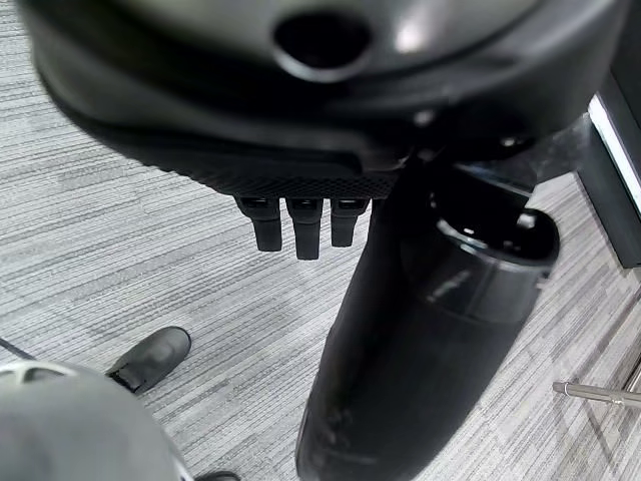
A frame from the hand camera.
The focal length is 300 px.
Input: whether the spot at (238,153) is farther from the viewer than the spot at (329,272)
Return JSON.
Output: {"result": false}
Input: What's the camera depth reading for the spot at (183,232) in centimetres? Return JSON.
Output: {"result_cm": 57.6}
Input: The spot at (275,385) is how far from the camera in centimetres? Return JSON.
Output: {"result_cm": 59.1}
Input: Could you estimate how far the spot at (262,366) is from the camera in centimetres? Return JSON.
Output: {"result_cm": 58.8}
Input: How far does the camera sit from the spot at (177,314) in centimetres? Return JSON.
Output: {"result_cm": 54.9}
